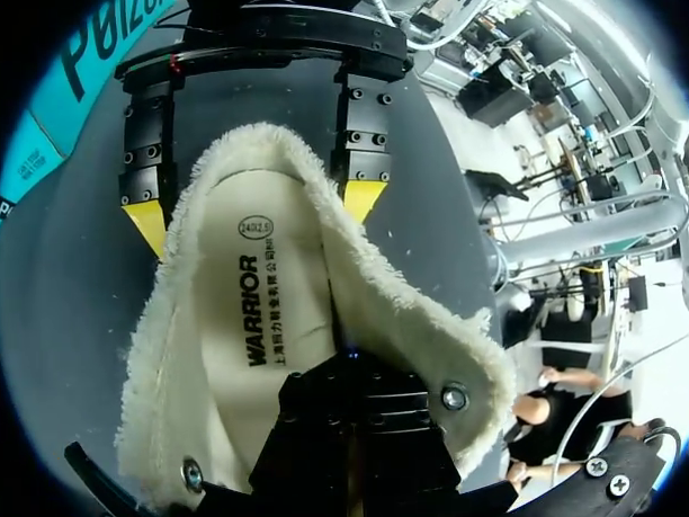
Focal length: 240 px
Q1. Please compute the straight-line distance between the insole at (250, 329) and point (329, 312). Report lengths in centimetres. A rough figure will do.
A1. 4 centimetres.

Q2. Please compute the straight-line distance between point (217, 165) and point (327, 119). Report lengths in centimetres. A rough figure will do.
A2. 11 centimetres.

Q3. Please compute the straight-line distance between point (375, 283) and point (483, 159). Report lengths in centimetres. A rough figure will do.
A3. 194 centimetres.

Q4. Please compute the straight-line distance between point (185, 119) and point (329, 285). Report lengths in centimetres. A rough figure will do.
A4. 16 centimetres.

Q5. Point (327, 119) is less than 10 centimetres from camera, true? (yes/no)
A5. No.

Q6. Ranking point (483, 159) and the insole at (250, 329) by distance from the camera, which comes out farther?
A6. Point (483, 159).

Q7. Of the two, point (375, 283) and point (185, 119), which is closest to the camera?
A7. Point (375, 283).

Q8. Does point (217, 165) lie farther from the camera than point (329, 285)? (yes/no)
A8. No.

